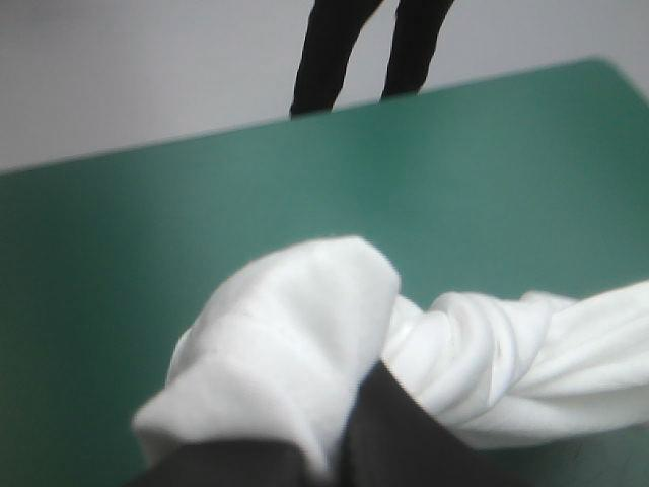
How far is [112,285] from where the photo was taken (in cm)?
53.2

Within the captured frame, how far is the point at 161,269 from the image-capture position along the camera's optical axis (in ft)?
1.79

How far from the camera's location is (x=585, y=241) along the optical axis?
2.003 ft

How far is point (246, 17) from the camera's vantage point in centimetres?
191.8

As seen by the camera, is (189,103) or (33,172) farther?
(189,103)

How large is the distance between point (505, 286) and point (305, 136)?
31.0cm

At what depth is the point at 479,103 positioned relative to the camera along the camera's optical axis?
73.0 centimetres

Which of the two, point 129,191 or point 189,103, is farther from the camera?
point 189,103

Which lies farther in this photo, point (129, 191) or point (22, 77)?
point (22, 77)

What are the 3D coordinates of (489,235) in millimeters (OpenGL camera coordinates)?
(202, -21, -604)

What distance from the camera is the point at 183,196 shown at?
599mm

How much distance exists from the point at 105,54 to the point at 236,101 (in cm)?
50.5

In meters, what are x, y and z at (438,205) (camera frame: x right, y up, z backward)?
(0.147, 0.016, -0.623)

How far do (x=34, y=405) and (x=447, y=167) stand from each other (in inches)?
20.71

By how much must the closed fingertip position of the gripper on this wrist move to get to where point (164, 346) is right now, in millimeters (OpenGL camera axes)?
(-157, -96, -383)

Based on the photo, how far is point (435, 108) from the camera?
2.354 feet

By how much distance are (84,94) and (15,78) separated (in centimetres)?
24.4

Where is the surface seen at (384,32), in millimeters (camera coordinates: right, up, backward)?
(237, 681, -1850)

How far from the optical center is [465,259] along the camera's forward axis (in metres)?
0.58

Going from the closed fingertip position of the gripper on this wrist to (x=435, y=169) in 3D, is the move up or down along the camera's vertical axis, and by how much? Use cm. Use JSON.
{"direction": "up", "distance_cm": 9.5}

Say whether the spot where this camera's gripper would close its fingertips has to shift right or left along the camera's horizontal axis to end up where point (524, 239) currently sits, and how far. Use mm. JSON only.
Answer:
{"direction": "right", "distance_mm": 244}

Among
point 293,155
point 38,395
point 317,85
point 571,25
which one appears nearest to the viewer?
point 38,395

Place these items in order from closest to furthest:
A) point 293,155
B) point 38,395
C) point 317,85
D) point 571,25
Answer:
point 38,395
point 293,155
point 317,85
point 571,25

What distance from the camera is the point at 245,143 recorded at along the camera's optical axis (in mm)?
651

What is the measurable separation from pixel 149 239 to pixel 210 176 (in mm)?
109

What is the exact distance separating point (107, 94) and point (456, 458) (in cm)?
178.1

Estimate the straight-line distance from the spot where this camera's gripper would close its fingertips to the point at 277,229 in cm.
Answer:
46.8
